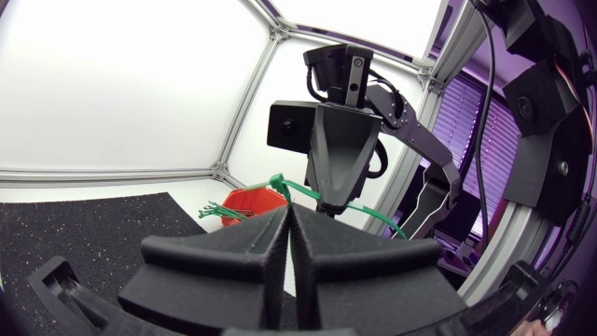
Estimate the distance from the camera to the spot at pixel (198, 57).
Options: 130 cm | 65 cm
65 cm
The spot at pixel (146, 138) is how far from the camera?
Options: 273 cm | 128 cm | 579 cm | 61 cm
61 cm
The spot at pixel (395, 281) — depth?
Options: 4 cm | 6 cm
4 cm
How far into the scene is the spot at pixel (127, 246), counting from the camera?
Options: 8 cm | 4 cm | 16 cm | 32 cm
32 cm
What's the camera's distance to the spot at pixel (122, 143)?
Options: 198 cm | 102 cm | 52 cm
52 cm
